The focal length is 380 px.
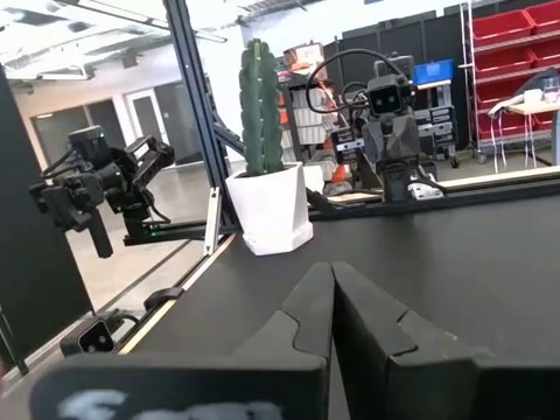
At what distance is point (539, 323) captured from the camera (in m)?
0.349

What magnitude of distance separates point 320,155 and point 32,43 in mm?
3915

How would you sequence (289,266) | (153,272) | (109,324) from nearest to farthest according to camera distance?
1. (109,324)
2. (289,266)
3. (153,272)

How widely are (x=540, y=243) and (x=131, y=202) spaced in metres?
0.795

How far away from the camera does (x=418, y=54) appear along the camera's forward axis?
4.105m

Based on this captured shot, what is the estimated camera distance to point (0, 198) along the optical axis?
207.5 cm

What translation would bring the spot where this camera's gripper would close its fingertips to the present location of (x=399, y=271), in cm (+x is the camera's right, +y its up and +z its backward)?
(14.9, -6.4, -39.8)

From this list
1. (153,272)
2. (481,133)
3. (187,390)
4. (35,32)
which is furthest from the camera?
(35,32)

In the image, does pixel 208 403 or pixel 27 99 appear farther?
pixel 27 99

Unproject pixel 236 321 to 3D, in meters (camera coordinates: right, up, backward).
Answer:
(-0.054, -0.139, -0.474)

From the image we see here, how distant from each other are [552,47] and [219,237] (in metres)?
4.212

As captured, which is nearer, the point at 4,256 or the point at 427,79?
the point at 4,256

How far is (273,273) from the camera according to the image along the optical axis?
1.922 feet

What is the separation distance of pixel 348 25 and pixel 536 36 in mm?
2009

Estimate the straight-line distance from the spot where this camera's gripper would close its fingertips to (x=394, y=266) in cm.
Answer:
44.2

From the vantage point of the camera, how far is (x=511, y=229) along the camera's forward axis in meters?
0.553

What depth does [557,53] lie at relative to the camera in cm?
353.9

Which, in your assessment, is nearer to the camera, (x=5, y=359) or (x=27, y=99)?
(x=5, y=359)

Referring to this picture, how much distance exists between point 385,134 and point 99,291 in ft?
9.141

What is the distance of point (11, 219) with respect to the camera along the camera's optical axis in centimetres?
211.5

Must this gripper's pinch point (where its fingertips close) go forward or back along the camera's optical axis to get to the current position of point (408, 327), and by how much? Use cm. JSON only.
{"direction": "back", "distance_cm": 4.3}

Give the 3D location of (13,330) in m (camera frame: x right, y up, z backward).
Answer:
(-1.427, -0.647, -2.046)

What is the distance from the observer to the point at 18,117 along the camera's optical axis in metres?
2.227

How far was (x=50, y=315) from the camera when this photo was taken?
2258 mm

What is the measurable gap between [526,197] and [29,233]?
2443mm

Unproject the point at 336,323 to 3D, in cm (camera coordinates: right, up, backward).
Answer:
(1.3, -2.7, -8.8)

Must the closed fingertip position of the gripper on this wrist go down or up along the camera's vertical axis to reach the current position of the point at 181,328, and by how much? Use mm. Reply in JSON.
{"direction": "down", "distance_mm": 133}
